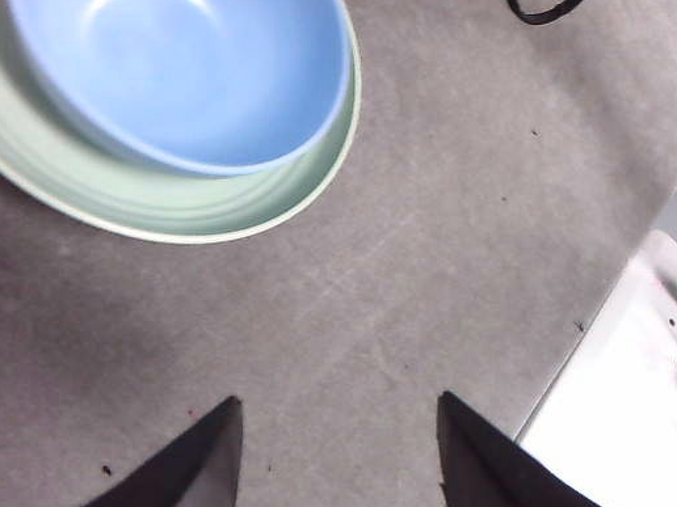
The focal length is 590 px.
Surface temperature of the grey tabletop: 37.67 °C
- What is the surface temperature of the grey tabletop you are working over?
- The grey tabletop's surface temperature is 37.67 °C.
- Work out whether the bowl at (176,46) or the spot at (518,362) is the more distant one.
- The spot at (518,362)
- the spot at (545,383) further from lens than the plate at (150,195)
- Yes
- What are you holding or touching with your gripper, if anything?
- Nothing; the jaws are open
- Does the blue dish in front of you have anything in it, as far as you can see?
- No, the part of it that I can see is empty.
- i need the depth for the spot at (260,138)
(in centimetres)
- ~32.6 centimetres
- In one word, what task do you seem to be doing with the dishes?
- Stacking
